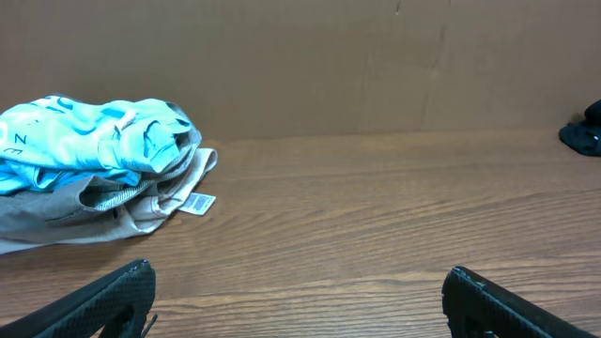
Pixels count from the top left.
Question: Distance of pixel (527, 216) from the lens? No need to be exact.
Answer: I'd say 16 in.

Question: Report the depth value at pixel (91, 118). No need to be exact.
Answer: Its depth is about 15 in.

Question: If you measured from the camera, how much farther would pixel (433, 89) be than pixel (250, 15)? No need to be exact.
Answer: 5 in.

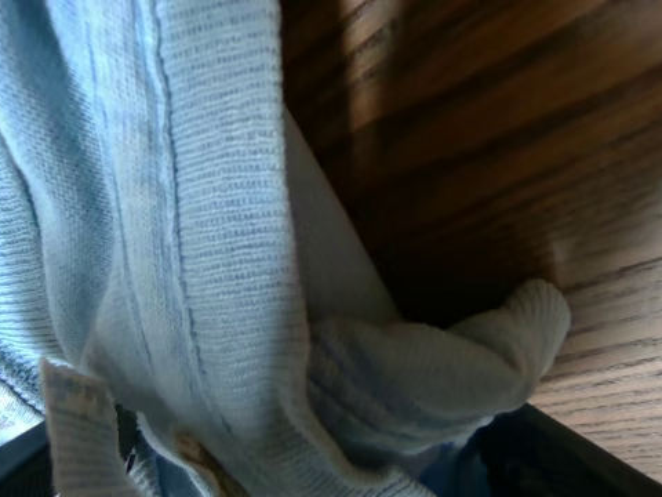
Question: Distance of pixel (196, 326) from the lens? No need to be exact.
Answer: I'd say 3 in.

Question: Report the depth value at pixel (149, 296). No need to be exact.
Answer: Its depth is about 3 in.

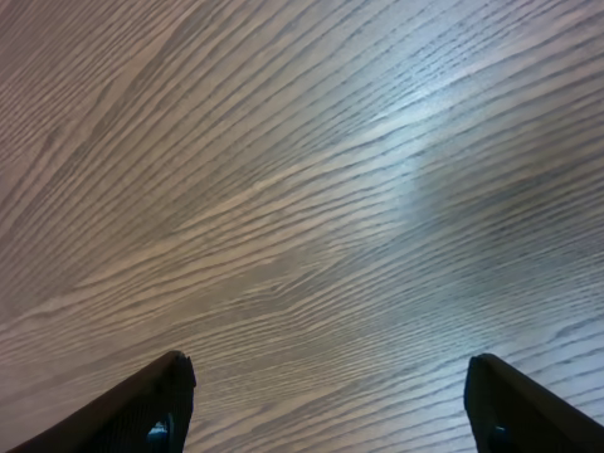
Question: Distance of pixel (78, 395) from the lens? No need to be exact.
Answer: I'd say 17 in.

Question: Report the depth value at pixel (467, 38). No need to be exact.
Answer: Its depth is about 9 in.

